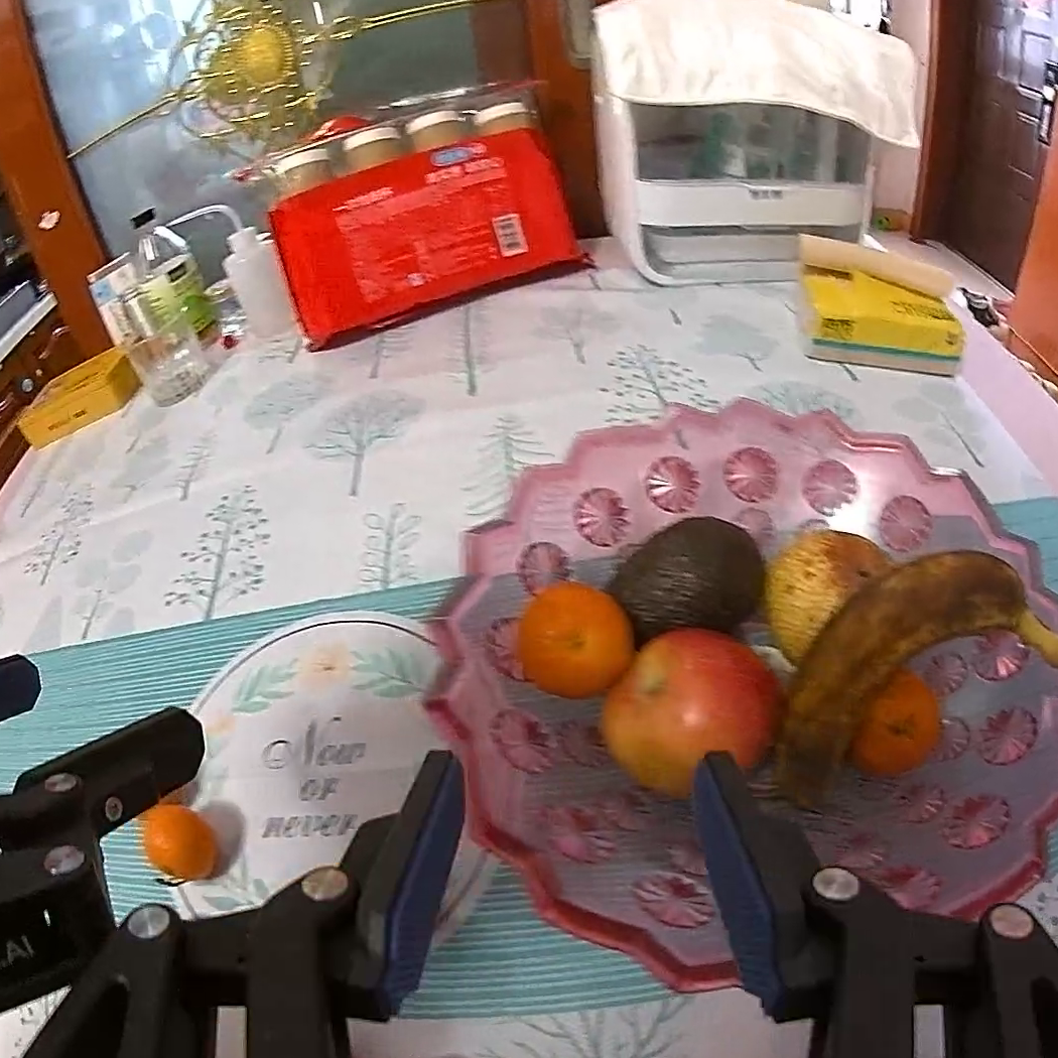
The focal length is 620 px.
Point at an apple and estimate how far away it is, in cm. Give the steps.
Pixel: (691, 707)
Opposite edges: (629, 775), (753, 652)
Apparent size = sqrt((753 - 629)**2 + (775 - 652)**2) = 175 px
True size ~ 6.6 cm
Depth = focal length * true size / apparent size = 620 * 6.6 / 175 = 23.4 cm
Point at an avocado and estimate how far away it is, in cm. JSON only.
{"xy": [685, 577], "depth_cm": 25.7}
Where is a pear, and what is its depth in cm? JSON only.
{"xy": [822, 577], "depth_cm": 24.4}
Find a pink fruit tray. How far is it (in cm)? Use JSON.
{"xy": [645, 929], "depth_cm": 17.1}
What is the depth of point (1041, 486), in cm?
34.8
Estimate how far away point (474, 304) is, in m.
0.554
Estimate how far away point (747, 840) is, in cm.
8.8
